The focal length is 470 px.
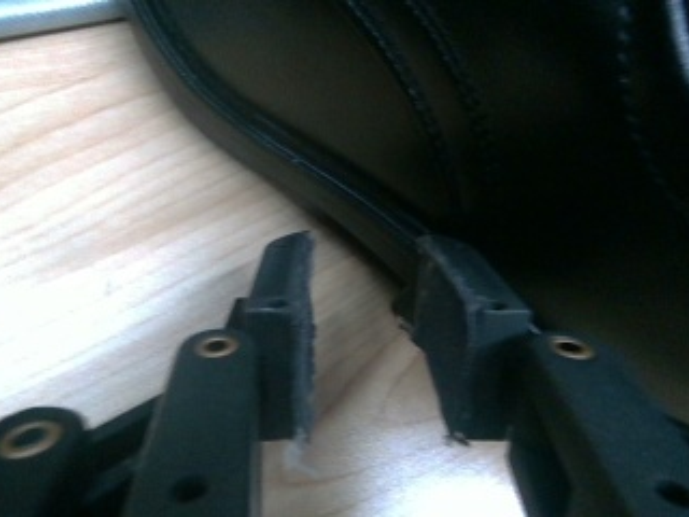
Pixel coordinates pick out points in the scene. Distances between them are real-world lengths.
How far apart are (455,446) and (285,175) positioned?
83 mm

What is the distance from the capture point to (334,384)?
120 mm

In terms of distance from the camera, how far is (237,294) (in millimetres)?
125

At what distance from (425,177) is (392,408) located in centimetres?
6.1

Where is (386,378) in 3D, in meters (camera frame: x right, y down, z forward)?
(0.011, 0.032, 0.124)

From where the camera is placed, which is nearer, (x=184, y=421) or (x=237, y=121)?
(x=184, y=421)

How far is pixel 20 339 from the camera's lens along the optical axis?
0.11 meters

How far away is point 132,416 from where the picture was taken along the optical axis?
0.217 feet

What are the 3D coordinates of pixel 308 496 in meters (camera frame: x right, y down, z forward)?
(-0.008, 0.055, 0.107)

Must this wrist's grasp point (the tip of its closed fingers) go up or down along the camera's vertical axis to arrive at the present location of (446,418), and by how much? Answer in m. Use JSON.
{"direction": "down", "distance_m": 0.020}

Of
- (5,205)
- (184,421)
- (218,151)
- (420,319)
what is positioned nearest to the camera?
(184,421)

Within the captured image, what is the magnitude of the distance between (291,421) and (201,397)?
22 millimetres

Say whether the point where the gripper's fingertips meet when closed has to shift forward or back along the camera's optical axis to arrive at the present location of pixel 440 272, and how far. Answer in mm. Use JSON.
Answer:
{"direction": "back", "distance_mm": 27}

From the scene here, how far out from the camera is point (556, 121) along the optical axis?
74 millimetres

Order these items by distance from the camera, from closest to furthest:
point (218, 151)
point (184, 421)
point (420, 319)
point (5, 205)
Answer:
point (184, 421), point (420, 319), point (5, 205), point (218, 151)

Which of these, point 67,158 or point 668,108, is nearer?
point 668,108

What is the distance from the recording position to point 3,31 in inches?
5.46

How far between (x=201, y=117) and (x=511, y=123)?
0.305 ft

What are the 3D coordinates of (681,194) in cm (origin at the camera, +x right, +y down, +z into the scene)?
(4.8, -0.9, 6.9)

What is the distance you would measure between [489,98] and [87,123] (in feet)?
0.39

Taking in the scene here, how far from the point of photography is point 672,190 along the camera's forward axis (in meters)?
0.07

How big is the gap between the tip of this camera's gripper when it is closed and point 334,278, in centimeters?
2.1

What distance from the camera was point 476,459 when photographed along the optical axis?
0.395ft

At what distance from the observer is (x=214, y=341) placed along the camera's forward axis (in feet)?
0.23

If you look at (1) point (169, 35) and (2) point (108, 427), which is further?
(1) point (169, 35)

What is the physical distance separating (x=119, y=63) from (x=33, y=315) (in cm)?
8.7

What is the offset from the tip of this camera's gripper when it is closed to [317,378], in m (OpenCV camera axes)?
(-0.011, 0.023, 0.006)
